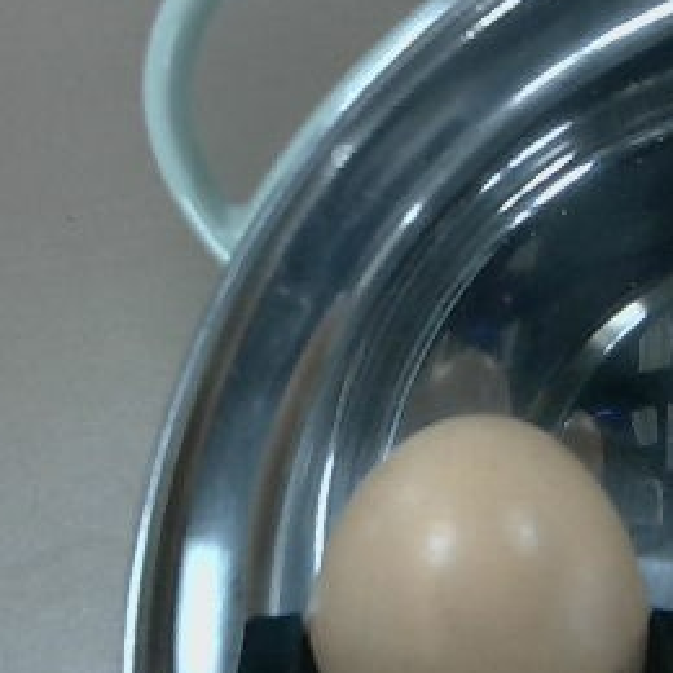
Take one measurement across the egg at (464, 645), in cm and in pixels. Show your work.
True span ≈ 4.0 cm
Edges: (311, 645), (645, 645)
Apparent span = 645 - 311 = 334 px
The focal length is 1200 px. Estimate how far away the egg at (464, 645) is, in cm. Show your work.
Distance = focal length × true span / apparent span = 1200 × 4.0 / 334 = 14.4 cm
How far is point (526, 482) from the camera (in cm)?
14.7
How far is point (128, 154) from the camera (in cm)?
30.8
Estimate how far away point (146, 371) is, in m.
0.304
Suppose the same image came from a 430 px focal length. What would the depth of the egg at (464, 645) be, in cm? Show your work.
Distance = focal length × true span / apparent span = 430 × 4.0 / 334 = 5.1 cm
